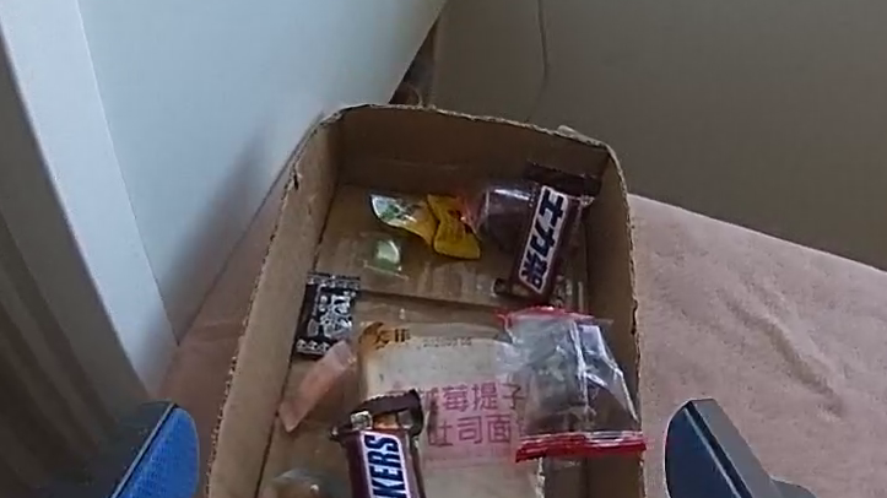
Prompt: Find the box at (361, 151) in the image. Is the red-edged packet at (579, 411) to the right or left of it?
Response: right

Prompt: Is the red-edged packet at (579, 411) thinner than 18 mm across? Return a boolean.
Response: false

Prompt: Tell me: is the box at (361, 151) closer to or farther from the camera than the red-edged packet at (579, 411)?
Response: farther

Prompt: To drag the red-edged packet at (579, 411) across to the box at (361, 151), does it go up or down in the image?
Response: up

